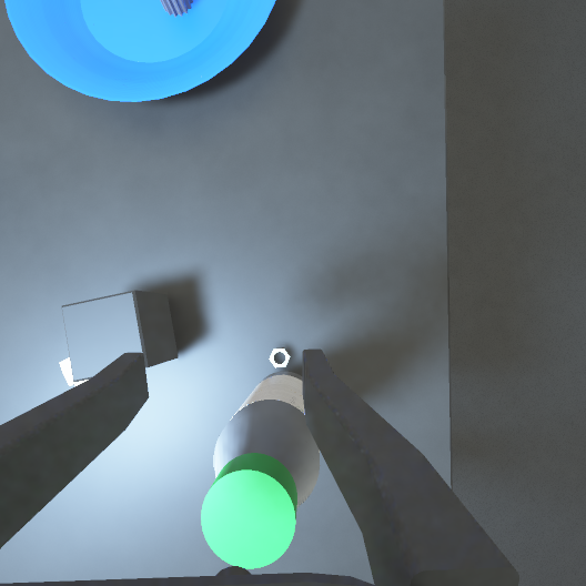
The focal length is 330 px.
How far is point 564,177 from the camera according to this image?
1.00 meters

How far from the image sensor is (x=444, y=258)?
0.779 feet

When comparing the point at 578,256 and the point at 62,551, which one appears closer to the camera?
the point at 62,551

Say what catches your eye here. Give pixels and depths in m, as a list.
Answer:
- block (118, 331): 0.199 m
- bottle (260, 476): 0.104 m
- nut (276, 363): 0.233 m

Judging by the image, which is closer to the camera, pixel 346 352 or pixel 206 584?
pixel 206 584

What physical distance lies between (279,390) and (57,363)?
18.4 cm

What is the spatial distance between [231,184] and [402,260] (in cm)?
13.7

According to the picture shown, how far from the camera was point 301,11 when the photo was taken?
0.26 m

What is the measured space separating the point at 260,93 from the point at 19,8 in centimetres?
18.5

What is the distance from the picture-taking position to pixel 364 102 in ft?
0.81

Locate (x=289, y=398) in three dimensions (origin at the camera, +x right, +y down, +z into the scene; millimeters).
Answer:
(-2, 53, 166)

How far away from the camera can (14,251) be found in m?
0.26

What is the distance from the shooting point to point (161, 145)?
0.838 feet

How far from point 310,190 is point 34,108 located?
0.23 meters

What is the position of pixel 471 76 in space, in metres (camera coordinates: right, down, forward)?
(0.548, -0.666, 1.041)

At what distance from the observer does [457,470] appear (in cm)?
96.9

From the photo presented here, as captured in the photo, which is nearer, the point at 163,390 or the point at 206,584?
the point at 206,584

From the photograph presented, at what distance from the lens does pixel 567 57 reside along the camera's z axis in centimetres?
102.7
